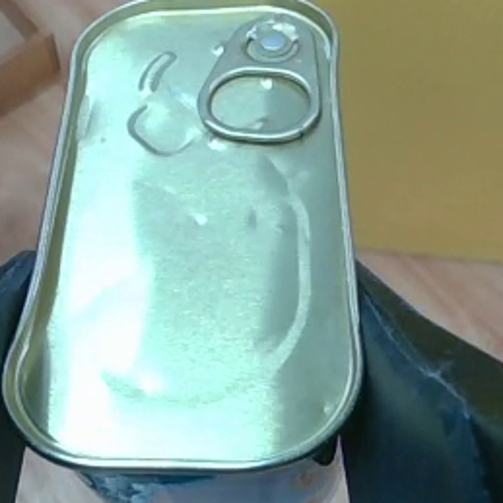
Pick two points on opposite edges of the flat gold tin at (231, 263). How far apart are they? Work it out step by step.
True span ≈ 5.2 cm
Edge pixels: (35, 263), (352, 263)
Span in the image = 352 - 35 = 317 px
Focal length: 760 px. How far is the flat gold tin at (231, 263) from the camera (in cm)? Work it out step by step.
Depth = focal length · true span / span in the image = 760 · 5.2 / 317 = 12.5 cm
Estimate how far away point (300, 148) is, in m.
0.134
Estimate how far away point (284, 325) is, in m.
0.115
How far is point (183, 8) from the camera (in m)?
0.155
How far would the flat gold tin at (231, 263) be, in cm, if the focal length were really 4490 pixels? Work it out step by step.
Depth = focal length · true span / span in the image = 4490 · 5.2 / 317 = 73.7 cm
